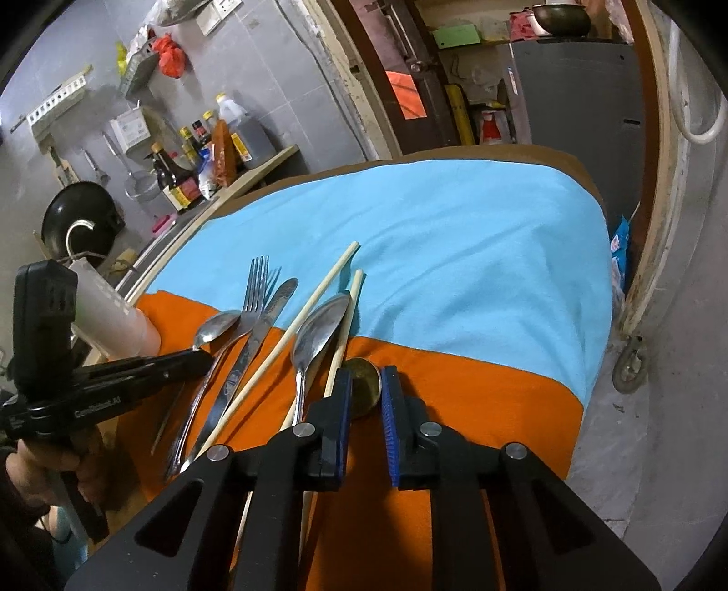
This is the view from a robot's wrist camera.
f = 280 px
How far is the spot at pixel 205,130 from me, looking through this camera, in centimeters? 68.3 cm.
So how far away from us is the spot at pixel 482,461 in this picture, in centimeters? 6.6 cm.
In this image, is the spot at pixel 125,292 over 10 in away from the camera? Yes.
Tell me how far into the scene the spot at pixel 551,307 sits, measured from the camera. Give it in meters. 0.106 m.
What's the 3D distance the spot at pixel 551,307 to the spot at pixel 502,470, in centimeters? 7.9 cm.
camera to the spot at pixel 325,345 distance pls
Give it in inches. 5.4 in.
